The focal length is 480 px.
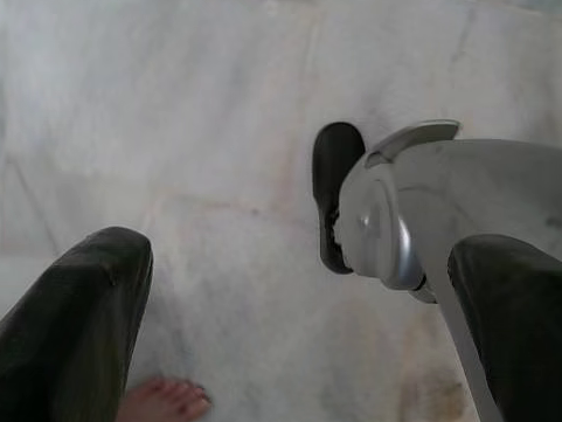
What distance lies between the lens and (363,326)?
0.647 metres

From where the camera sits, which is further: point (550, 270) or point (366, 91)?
point (366, 91)

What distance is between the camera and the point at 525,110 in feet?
1.995

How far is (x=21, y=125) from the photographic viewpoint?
0.619m

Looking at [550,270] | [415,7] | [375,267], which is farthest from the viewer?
[415,7]

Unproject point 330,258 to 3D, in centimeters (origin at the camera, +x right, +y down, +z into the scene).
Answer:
(6.2, 6.1, 60.4)

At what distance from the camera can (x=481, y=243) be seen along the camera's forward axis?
0.097 metres

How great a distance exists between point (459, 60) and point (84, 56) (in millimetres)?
473

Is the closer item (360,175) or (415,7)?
(360,175)

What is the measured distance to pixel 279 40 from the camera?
1.964 feet

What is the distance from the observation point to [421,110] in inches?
23.91

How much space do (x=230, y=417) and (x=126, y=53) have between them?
0.510 metres

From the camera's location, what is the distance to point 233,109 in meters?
0.610

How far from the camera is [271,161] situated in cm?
61.8

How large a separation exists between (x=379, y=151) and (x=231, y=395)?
1.571 feet

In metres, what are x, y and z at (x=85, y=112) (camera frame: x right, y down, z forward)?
(-0.253, -0.127, 0.614)

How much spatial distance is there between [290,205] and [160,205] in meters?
0.171

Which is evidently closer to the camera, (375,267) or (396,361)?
(375,267)

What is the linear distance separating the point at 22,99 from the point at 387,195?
0.546 m

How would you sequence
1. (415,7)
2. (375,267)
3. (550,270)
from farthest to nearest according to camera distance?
1. (415,7)
2. (375,267)
3. (550,270)

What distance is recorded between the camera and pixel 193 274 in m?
0.638

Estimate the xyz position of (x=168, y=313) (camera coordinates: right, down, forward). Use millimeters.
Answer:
(-153, 141, 645)

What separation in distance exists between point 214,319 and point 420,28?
0.460 meters
